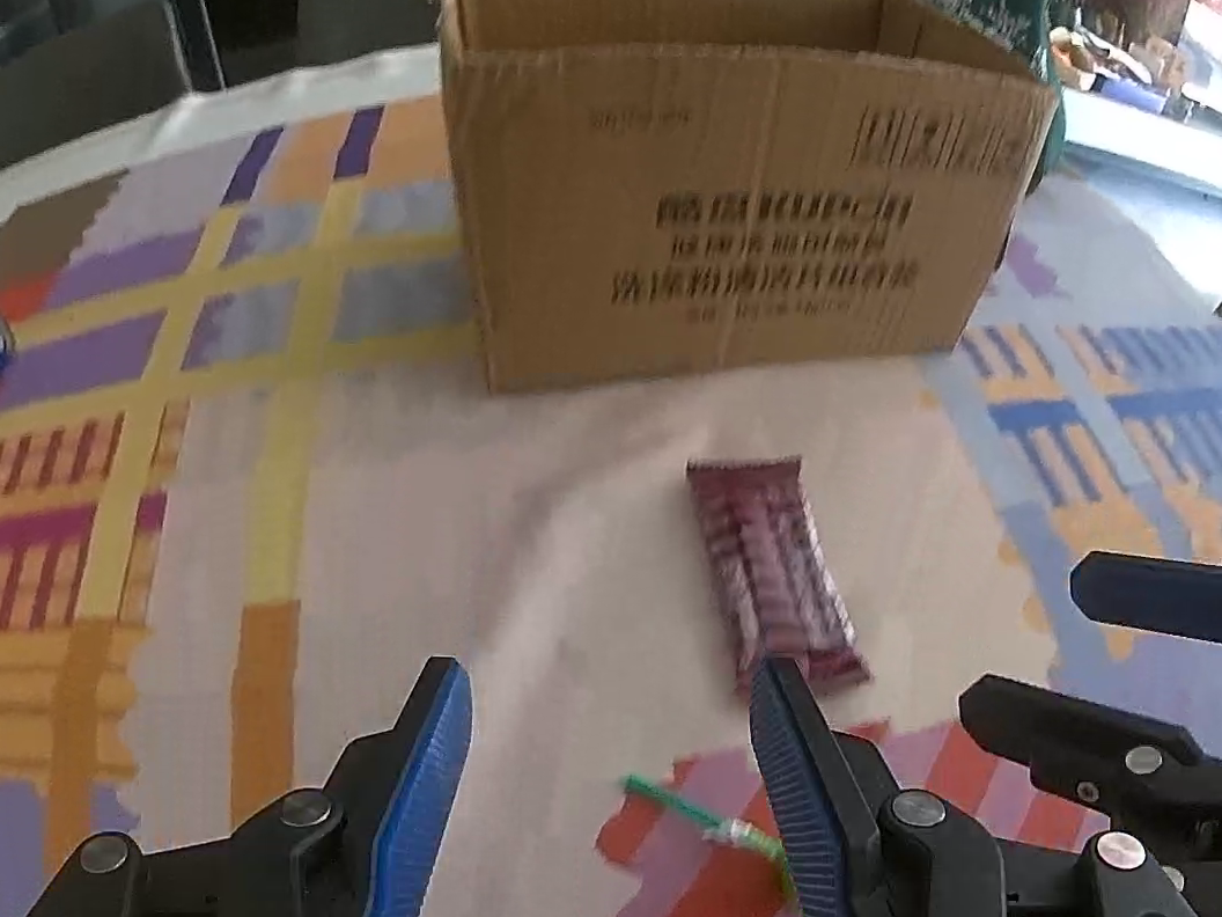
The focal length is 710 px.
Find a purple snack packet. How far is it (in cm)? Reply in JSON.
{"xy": [774, 579], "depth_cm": 24.2}
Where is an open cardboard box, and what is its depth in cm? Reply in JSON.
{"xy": [734, 168], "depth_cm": 22.4}
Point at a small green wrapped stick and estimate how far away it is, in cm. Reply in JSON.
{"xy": [712, 823], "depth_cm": 20.0}
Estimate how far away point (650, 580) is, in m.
0.251
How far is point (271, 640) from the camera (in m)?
0.233
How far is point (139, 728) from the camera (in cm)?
20.9
